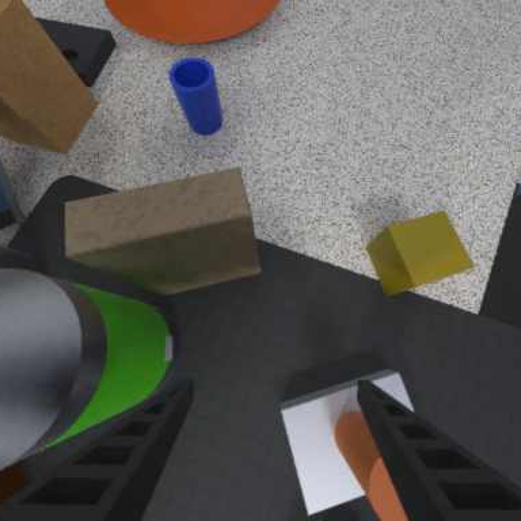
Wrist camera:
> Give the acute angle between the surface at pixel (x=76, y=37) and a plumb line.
~90 deg
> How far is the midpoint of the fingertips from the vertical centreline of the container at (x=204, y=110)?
~0.23 meters
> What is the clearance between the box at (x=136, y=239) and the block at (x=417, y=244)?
~0.09 meters
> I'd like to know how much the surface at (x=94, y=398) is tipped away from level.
~90 deg
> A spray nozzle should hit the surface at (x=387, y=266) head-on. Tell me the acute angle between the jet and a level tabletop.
~0 deg
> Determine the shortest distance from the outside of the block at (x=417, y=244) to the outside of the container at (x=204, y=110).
~0.17 meters
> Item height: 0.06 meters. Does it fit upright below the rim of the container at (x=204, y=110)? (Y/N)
N
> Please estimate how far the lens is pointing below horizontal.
~73 deg
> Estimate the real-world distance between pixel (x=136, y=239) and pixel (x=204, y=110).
~0.16 meters
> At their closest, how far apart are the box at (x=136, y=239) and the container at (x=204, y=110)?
~0.11 meters
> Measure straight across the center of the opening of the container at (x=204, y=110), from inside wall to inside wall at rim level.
~0.03 meters
